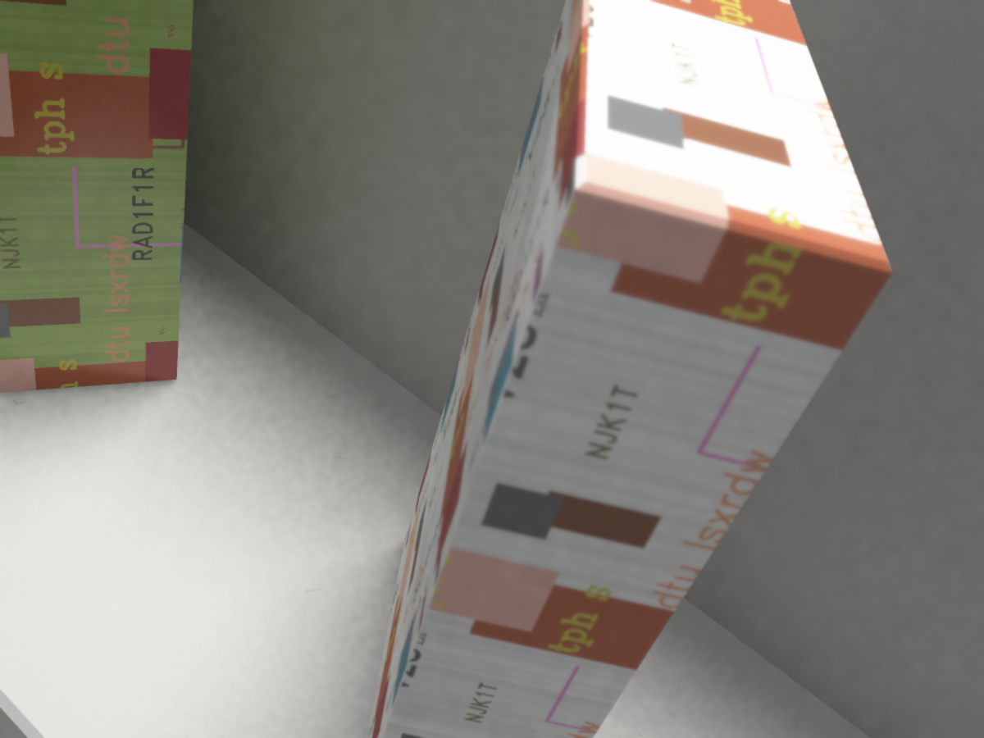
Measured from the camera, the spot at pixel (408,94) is 10.8 in away.
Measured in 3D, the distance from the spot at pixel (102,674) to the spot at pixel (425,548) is 3.8 in.
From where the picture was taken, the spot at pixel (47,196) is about 9.8 in away.
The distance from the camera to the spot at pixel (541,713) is 7.0 in.
